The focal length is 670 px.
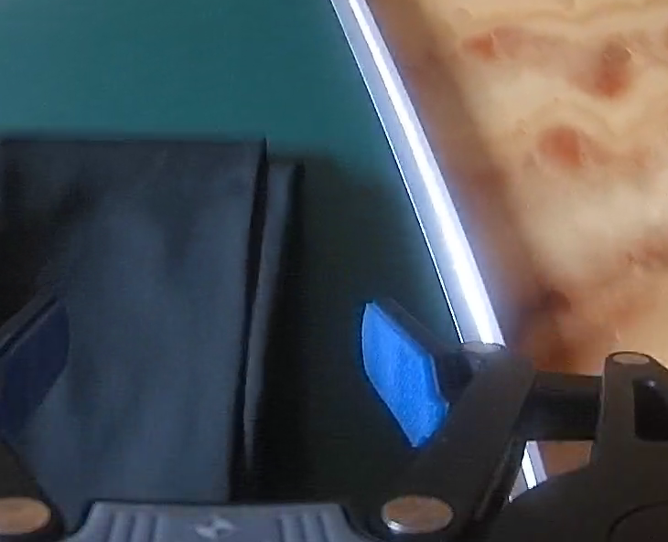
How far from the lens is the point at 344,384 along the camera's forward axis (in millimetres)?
276

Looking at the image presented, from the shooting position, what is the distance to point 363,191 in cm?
30.8

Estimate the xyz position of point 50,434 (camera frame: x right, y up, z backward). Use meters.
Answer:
(-0.104, -0.065, -0.238)

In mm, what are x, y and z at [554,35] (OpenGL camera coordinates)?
(132, 130, -366)

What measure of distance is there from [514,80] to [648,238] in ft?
0.362

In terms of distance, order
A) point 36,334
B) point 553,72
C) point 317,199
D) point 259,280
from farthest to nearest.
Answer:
point 553,72, point 317,199, point 259,280, point 36,334

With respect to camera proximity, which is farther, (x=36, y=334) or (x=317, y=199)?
(x=317, y=199)

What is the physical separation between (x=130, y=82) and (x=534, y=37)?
226 mm

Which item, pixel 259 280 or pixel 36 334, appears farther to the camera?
pixel 259 280

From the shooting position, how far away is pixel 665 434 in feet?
0.266

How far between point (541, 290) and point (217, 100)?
0.589 feet

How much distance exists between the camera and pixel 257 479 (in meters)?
0.230

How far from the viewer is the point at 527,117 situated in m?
0.343

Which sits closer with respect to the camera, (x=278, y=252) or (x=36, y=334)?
(x=36, y=334)

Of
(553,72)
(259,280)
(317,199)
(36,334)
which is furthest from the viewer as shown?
(553,72)

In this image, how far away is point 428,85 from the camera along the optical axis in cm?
34.6

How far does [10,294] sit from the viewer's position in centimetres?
25.4

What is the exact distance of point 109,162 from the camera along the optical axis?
28.2cm

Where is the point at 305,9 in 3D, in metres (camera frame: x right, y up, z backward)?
(-0.013, 0.139, -0.345)

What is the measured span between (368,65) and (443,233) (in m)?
0.097

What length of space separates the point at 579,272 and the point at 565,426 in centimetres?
23.6

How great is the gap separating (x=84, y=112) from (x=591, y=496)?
0.307 metres

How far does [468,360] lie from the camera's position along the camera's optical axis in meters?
0.105
